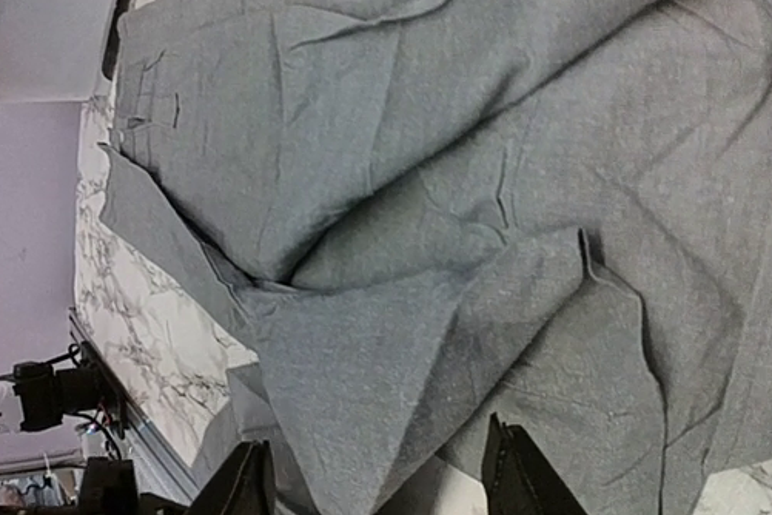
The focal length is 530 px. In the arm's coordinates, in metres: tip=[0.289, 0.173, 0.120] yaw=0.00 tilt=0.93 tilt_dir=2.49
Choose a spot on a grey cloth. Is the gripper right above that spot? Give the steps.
Grey cloth: at (504, 142)
Spot straight below the gripper: (592, 353)
Gap right in the picture ≈ -0.033 m
Gap up in the picture ≈ 0.076 m
Picture right, in the arm's axes = (cos(yaw), sin(yaw)) = (cos(0.00), sin(0.00)) = (1.000, 0.000)
Picture up, in the arm's axes = (-sin(yaw), cos(yaw)) = (0.000, 1.000)
Move = gap right × picture right + gap up × picture up = -0.033 × (1.000, 0.000) + 0.076 × (0.000, 1.000) = (-0.033, 0.076) m
New position = tip + move = (0.289, 0.173) + (-0.033, 0.076) = (0.256, 0.249) m
Distance to move = √((-0.033)² + 0.076²) = 0.083 m
Lined up (within 0.02 m)? 0.083 ≥ 0.02, so no
